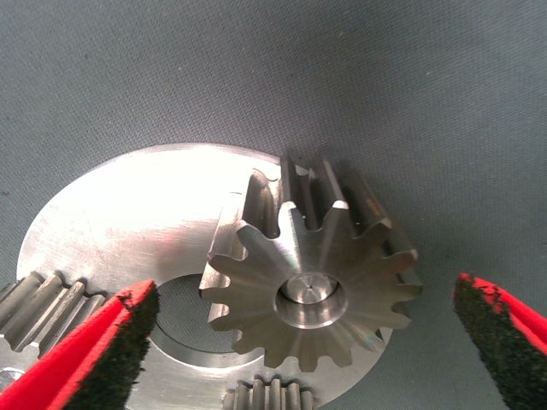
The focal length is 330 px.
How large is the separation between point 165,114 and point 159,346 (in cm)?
9.1

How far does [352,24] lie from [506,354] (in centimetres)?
8.8

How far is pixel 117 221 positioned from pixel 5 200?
0.04m

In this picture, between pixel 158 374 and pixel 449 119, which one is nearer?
pixel 449 119

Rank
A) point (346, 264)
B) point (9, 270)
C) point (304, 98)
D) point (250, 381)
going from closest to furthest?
point (346, 264), point (304, 98), point (9, 270), point (250, 381)

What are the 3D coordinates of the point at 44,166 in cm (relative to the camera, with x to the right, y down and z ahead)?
(-7.1, -1.0, 9.9)

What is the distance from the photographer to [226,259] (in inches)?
2.74

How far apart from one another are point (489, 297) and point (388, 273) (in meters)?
0.03

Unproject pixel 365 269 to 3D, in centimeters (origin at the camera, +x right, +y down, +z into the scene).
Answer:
(1.9, 1.5, 7.2)

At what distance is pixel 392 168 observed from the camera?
103 mm

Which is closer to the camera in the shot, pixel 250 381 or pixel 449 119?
pixel 449 119

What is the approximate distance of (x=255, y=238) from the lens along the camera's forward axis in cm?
6.8

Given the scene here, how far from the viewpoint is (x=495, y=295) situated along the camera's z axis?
81 mm

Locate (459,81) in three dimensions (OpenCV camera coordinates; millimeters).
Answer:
(51, -34, 92)

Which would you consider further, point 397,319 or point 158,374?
point 158,374

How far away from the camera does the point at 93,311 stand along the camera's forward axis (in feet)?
0.34

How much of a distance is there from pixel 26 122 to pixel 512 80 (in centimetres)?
13.9

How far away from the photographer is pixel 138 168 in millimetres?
94

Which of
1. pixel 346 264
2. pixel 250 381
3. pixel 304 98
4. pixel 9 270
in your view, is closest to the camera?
pixel 346 264

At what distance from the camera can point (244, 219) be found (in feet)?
0.22

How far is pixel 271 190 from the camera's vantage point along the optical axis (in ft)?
0.29

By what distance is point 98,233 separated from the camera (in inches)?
4.01

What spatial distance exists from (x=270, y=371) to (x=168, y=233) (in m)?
0.08
